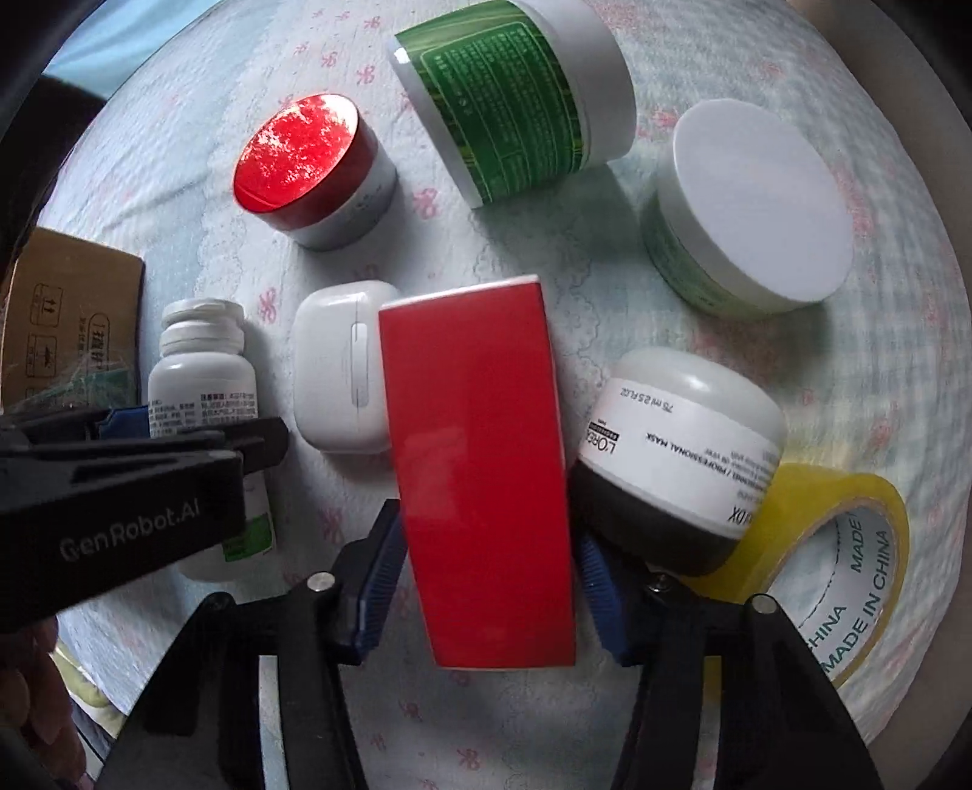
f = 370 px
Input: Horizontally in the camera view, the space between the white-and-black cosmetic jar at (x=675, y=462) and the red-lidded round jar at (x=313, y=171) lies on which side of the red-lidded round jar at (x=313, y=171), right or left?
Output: right
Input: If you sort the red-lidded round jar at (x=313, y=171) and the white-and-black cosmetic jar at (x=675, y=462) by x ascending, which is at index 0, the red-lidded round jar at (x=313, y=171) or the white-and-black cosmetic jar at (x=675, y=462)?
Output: the red-lidded round jar
